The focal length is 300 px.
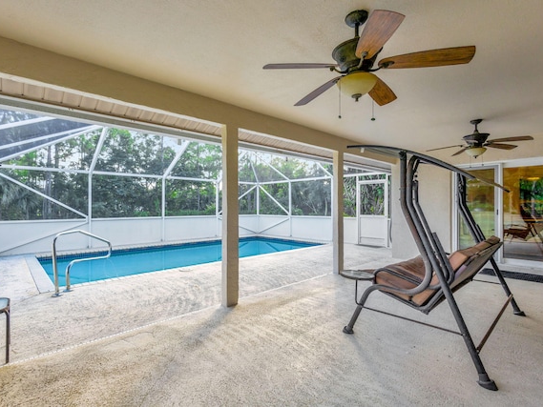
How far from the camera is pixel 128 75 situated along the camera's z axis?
2700mm

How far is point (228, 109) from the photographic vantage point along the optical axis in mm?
3521

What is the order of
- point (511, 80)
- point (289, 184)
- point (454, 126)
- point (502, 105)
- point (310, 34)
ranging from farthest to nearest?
point (289, 184)
point (454, 126)
point (502, 105)
point (511, 80)
point (310, 34)

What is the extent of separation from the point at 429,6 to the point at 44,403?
3.36 m

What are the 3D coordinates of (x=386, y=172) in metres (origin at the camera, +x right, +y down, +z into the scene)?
(3.08, -0.85, 8.14)

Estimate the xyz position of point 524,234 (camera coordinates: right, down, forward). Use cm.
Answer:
(466, 58, 564)

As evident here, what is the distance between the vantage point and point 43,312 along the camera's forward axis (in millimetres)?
3379

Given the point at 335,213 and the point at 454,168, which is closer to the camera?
the point at 454,168

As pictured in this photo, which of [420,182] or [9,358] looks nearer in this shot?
[9,358]

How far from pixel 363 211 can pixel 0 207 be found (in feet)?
32.3

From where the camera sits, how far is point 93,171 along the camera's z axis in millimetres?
8252

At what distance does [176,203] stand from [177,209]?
200mm

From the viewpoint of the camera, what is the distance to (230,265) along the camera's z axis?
3551mm

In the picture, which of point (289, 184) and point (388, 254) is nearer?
point (388, 254)

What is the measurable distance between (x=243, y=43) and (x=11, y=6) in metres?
1.42

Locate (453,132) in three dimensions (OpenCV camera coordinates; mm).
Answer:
(2955, -1162, 4931)

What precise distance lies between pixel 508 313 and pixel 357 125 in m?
2.97

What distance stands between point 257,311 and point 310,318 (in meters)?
0.61

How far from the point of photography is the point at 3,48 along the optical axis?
207cm

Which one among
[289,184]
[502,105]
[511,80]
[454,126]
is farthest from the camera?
[289,184]

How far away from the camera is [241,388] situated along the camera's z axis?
6.49 ft

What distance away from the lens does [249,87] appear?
9.90 ft

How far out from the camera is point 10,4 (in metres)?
1.72
